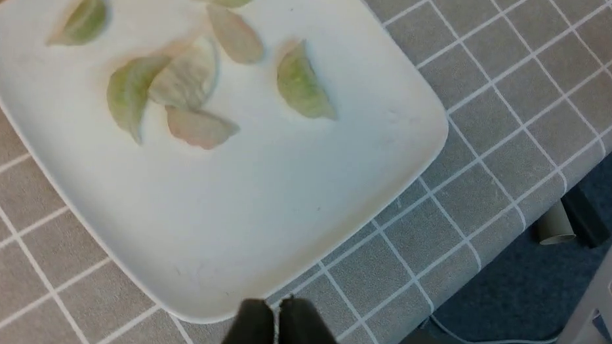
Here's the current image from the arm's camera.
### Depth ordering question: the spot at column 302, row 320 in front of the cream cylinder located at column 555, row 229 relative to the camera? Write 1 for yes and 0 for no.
1

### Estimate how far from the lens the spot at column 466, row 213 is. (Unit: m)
0.420 meters or so.

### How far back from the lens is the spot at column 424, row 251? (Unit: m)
Roughly 0.402 meters.

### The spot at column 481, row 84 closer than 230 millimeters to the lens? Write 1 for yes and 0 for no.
0

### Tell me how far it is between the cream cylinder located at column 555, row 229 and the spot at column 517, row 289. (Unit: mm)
Straight line: 161 millimeters.

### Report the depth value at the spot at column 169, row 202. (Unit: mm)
The depth is 351 millimeters.

